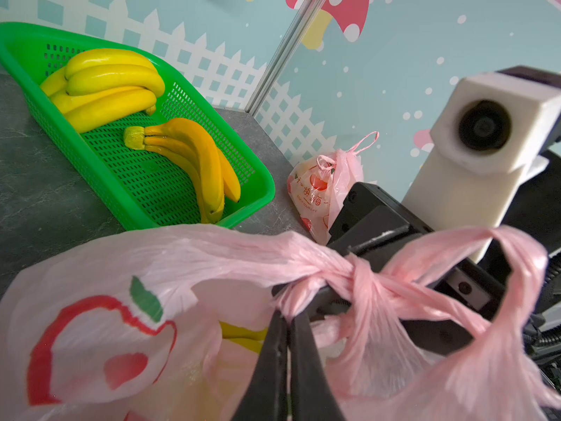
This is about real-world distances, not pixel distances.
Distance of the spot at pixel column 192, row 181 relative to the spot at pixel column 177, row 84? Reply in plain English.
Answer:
Roughly 20.3 centimetres in a straight line.
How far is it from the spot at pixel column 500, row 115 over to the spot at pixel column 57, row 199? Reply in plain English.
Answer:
Approximately 43.4 centimetres.
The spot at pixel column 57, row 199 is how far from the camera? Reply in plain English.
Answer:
The camera is 31.0 centimetres from the spot at pixel column 57, row 199.
